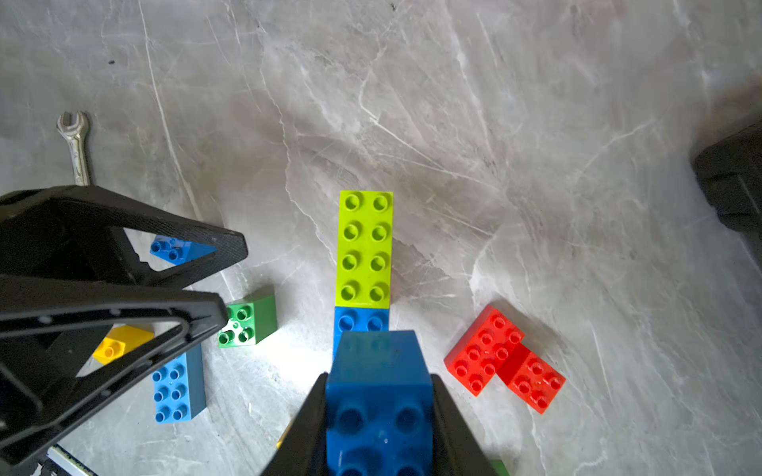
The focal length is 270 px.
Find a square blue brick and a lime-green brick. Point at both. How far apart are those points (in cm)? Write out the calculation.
Square blue brick: at (355, 319), depth ≈ 15.3 cm
Lime-green brick: at (366, 209), depth ≈ 15.5 cm
Gap across the image ≈ 5.9 cm
Depth gap = 15.5 - 15.3 = 0.2 cm
Straight-line distance = √(gap across the image² + depth gap²) = √(5.9² + 0.2²) = 5.9 cm
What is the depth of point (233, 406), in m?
0.251
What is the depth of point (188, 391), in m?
0.235
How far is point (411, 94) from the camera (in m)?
0.256
